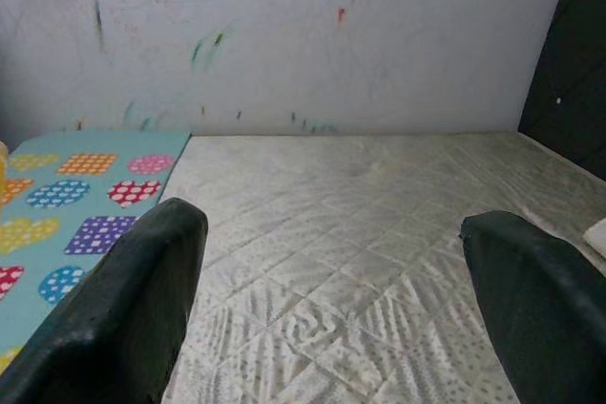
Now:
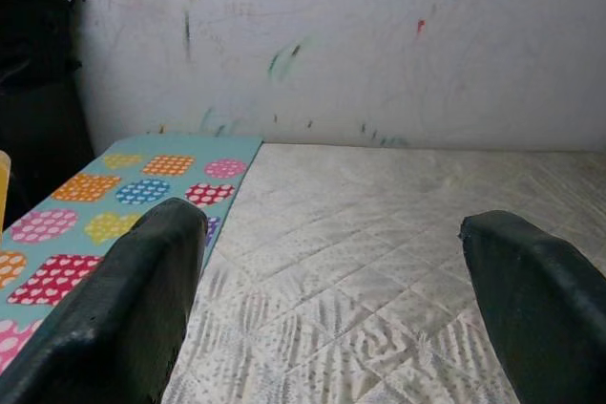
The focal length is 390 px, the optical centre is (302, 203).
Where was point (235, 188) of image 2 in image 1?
[162, 184]
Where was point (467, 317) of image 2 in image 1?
[392, 293]
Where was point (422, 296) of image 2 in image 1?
[350, 277]
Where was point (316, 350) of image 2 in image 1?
[247, 340]
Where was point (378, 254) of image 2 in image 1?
[309, 240]
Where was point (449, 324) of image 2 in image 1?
[376, 301]
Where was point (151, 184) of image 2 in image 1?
[68, 185]
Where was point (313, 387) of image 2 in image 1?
[245, 376]
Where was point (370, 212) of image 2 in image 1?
[301, 200]
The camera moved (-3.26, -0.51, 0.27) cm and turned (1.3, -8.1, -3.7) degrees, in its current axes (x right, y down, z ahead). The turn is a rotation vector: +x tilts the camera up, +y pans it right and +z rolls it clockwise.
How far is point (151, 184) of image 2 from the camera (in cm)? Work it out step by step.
In image 1: (68, 185)
Lens distortion: small
Without the rotation = (68, 185) rotated by (-1.3, 8.1, 3.7) degrees = (139, 183)
Shift in x = 139 − 151 = -12 px
Pixels from centre = 139 − 302 = -163 px
Depth = (focal length × move right − pixels from centre × move ahead) ÷ shift = (390 × (-3.26) − (-163) × 0.27) ÷ (-12) = (-1271.4 − (-44.01)) ÷ (-12) = -1227.39 ÷ (-12) = 102.3 cm
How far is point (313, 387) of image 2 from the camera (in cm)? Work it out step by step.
In image 1: (245, 376)
Lens distortion: small
Without the rotation = (245, 376) rotated by (-1.3, 8.1, 3.7) degrees = (289, 382)
Shift in x = 289 − 313 = -24 px
Pixels from centre = 289 − 302 = -13 px
Depth = (focal length × move right − pixels from centre × move ahead) ÷ shift = (390 × (-3.26) − (-13) × 0.27) ÷ (-24) = (-1271.4 − (-3.51)) ÷ (-24) = -1267.89 ÷ (-24) = 52.8 cm
